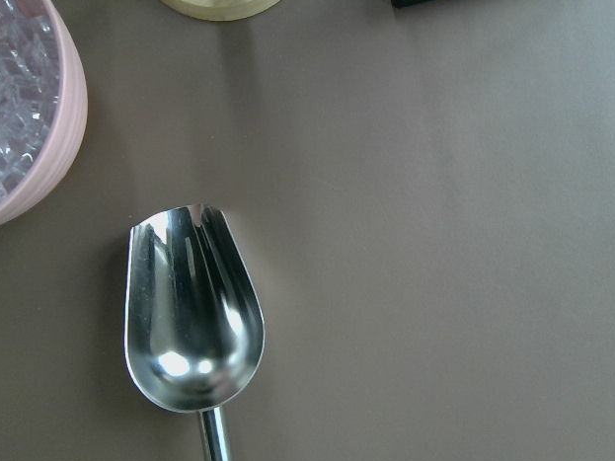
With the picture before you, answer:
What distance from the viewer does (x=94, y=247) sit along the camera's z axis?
35.8 centimetres

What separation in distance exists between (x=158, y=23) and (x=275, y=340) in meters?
0.27

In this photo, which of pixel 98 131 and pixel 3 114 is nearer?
pixel 3 114

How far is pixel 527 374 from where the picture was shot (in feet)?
1.15

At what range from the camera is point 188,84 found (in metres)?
0.36

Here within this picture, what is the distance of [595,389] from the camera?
0.35 m

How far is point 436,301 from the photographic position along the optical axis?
0.35m

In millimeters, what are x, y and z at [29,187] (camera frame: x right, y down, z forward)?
(-163, -25, 267)

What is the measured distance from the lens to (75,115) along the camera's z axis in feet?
0.94

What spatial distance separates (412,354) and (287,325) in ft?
0.32

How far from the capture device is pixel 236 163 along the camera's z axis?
0.36 metres

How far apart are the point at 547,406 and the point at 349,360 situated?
0.16 metres

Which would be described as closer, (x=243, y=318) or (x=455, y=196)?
(x=243, y=318)

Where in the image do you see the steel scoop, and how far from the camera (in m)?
[192, 317], 0.338 m

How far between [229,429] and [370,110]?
271 millimetres

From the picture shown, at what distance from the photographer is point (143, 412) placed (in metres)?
0.35

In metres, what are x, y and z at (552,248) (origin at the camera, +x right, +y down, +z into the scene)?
(0.191, 0.014, 0.354)

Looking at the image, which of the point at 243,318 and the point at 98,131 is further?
the point at 98,131
